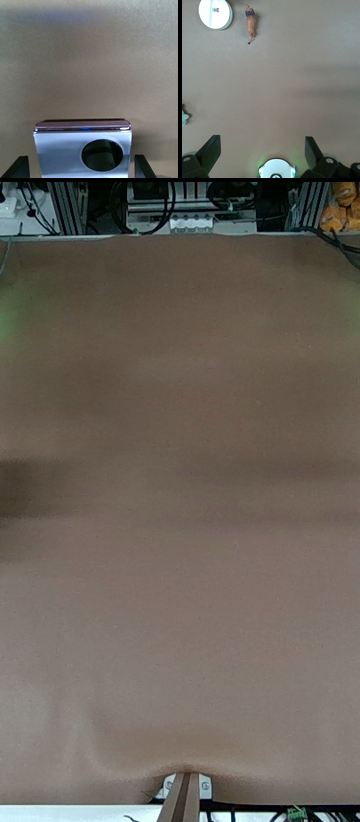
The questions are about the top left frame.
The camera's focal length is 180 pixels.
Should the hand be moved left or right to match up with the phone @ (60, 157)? It's left for the phone @ (60, 157).
